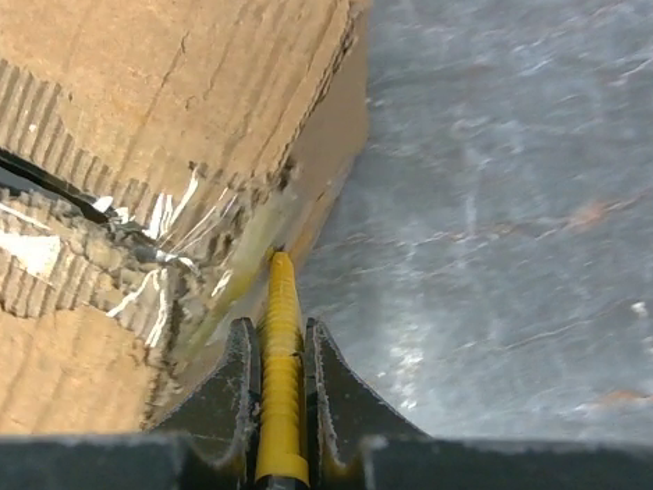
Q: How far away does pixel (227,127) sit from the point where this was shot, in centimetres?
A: The estimated depth of pixel (227,127) from the camera is 15.4 centimetres.
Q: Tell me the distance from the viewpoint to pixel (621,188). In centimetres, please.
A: Pixel (621,188) appears at a camera distance of 30.1 centimetres.
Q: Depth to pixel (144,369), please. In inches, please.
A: From the viewpoint of this photo, pixel (144,369) is 6.1 inches away.
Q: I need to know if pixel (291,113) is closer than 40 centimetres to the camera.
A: yep
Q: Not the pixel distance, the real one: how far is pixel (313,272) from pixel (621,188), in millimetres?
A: Measured point to point, pixel (313,272) and pixel (621,188) are 171 millimetres apart.
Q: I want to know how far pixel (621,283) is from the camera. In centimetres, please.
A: The estimated depth of pixel (621,283) from the camera is 30.0 centimetres.
